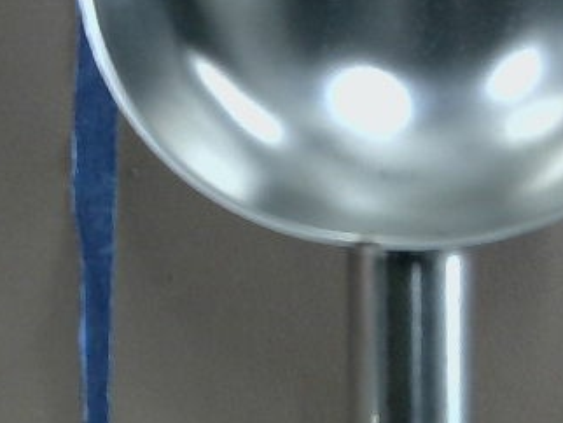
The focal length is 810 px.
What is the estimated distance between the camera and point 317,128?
0.135 m

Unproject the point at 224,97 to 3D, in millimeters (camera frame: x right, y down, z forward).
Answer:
(-9, -19, 135)

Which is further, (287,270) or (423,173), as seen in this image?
(287,270)

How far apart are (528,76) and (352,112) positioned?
31 mm

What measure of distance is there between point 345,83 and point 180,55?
0.092 ft

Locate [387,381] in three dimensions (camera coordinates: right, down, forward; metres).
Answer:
(0.014, 0.023, 0.109)

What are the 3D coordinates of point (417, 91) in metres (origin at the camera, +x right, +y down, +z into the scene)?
(0.023, -0.021, 0.138)

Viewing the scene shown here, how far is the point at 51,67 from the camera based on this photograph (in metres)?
0.184

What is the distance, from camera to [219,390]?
0.188 meters

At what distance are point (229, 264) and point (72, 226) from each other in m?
0.037

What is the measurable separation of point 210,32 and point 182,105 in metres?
0.015

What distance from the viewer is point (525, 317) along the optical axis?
182 millimetres

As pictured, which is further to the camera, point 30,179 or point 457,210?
point 30,179

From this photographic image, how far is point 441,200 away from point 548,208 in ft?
0.056

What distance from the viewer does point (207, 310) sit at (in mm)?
186

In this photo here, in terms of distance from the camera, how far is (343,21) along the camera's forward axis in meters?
0.140

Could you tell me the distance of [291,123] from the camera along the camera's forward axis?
13.6 centimetres

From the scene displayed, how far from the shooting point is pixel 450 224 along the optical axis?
0.118 m

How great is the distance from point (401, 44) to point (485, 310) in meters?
0.071

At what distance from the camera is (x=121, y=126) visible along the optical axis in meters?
0.184

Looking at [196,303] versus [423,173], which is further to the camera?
[196,303]
